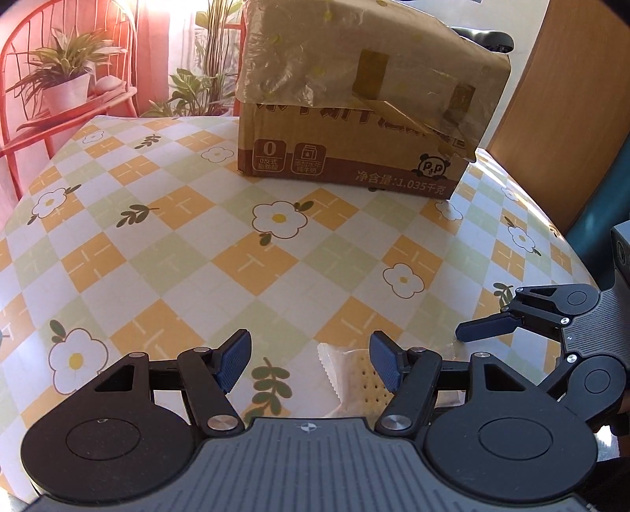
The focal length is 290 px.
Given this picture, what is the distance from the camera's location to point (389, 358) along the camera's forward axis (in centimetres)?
11.0

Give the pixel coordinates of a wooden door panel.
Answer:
(558, 97)

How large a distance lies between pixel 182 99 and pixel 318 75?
2.686 ft

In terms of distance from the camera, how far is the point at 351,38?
207mm

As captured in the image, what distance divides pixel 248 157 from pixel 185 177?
7.9cm

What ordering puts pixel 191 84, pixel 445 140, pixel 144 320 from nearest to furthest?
pixel 144 320 < pixel 445 140 < pixel 191 84

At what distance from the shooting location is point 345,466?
0.048 metres

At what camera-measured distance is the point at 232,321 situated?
0.712 feet

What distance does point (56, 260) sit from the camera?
0.692 ft

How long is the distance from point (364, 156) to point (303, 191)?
0.267 feet

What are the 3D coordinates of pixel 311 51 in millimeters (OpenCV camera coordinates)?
(2, -198, 217)

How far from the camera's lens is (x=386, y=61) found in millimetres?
227

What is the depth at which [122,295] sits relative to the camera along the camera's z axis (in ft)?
0.684

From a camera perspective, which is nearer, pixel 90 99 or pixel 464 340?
pixel 464 340

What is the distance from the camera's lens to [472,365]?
0.272ft

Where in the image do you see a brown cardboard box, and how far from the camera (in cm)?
(354, 107), 26.4 cm

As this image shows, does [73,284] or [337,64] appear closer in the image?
[73,284]

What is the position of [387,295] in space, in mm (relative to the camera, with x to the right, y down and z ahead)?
(69, 24, 257)

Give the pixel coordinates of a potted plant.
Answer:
(63,86)

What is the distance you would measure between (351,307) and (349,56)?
0.231 metres
